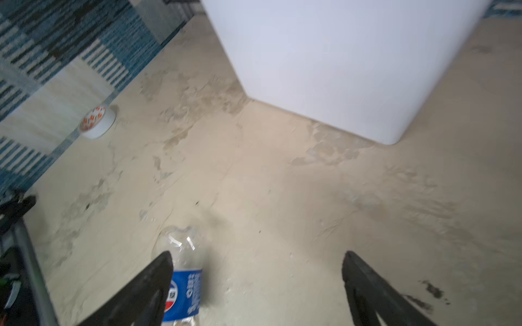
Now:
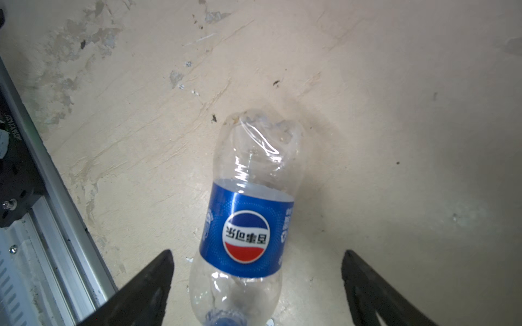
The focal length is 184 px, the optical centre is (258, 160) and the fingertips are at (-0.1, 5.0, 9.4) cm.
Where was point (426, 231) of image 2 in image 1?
[279, 268]
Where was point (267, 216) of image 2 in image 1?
[176, 280]
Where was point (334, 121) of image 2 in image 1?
[227, 216]
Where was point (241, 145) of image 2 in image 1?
[162, 246]
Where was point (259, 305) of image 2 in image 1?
out of view
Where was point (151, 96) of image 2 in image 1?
[127, 229]
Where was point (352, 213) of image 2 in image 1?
[242, 270]
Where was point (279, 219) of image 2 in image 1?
[183, 282]
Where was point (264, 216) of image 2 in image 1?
[174, 281]
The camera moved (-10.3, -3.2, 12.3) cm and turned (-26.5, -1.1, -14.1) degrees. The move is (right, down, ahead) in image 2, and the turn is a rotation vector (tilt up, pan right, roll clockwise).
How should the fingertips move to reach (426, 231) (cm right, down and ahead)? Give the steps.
In image 1: (279, 268)
Lens distortion: small
With the camera's turn undone = (279, 268) rotated by (26.5, 1.1, 14.1) degrees = (266, 175)
Shift in x = 266 - 426 = -160 px
Pixels from centre = 266 - 258 = 8 px
Depth = (focal length × move right - pixels from centre × move ahead) / shift = (184 × (-10.3) - 8 × 12.3) / (-160) = (-1895.2 - 98.4) / (-160) = -1993.6 / (-160) = 12.5 cm
Right of the camera ≈ 11.4 cm
Down from the camera ≈ 4.5 cm
Offset = (right, down, depth) - fingertips = (11.4, 4.5, 12.5) - (-0.1, 5.0, 9.4) = (11.5, -0.5, 3.1) cm
If I closed now, would that point be between the fingertips? no
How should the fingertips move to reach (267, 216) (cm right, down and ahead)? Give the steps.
In image 1: (176, 280)
Lens distortion: small
With the camera's turn undone = (176, 280) rotated by (26.5, 1.1, 14.1) degrees = (178, 163)
Shift in x = 178 - 267 = -89 px
Pixels from centre = 178 - 258 = -80 px
Depth = (focal length × move right - pixels from centre × move ahead) / shift = (184 × (-10.3) - (-80) × 12.3) / (-89) = (-1895.2 - (-984)) / (-89) = -911.2 / (-89) = 10.2 cm
Right of the camera ≈ 0.5 cm
Down from the camera ≈ 2.9 cm
Offset = (right, down, depth) - fingertips = (0.5, 2.9, 10.2) - (-0.1, 5.0, 9.4) = (0.6, -2.1, 0.8) cm
If I closed now, would that point be between the fingertips? no
